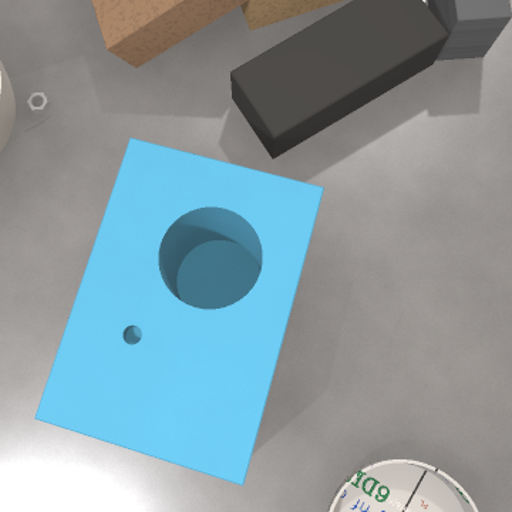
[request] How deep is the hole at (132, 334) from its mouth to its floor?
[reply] 0.6 cm.
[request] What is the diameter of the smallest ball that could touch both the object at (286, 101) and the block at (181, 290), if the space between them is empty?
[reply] 3.2 cm.
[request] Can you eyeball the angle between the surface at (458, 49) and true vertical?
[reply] 0°.
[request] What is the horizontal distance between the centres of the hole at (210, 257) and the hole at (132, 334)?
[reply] 4.0 cm.
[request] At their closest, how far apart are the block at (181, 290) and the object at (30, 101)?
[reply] 7.6 cm.
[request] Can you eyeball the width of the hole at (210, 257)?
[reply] 3.9 cm.
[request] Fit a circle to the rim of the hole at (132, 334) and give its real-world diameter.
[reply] 0.7 cm.
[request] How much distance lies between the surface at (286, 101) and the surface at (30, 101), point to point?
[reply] 13.4 cm.
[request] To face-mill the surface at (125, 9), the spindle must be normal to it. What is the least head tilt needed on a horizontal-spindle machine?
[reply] 67°.
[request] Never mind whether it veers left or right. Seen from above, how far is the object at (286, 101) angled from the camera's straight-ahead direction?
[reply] 58°.
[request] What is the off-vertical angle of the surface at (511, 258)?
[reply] 90°.
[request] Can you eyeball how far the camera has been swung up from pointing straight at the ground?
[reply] 12°.
